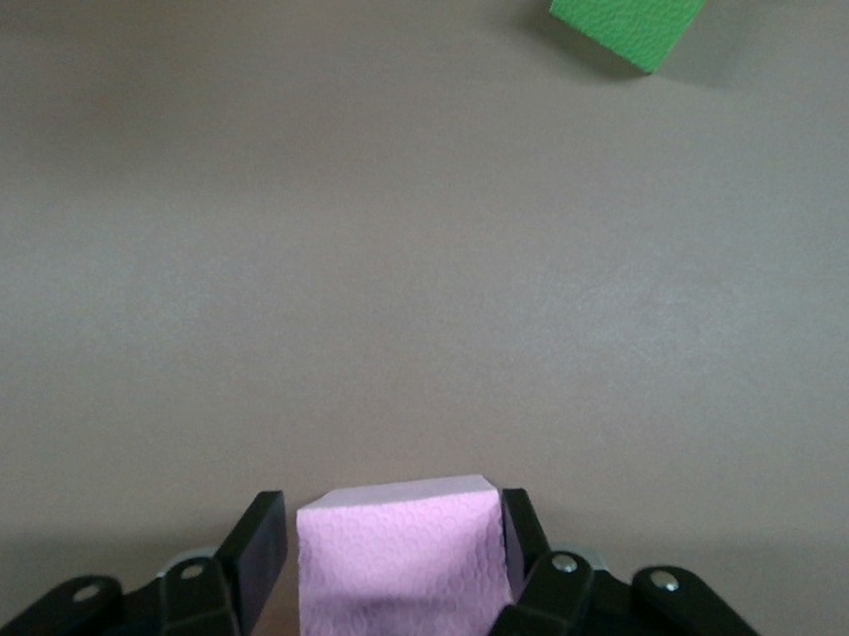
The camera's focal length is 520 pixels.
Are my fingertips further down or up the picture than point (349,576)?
The fingertips are further up in the picture.
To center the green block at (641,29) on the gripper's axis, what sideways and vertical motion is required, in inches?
The alignment correction needed for the green block at (641,29) in the gripper frame is 4.3 in right and 7.2 in up.
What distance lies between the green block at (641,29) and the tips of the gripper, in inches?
The Euclidean distance from the gripper fingertips to the green block at (641,29) is 9.1 in.
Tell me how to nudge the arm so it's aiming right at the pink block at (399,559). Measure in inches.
To face the pink block at (399,559) head-on, the hand should translate 0.1 in right and 0.3 in down.
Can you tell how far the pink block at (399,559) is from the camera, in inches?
In this image, the depth of the pink block at (399,559) is roughly 5.8 in.
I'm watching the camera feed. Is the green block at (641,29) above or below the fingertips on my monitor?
The green block at (641,29) appears above the fingertips in the image.
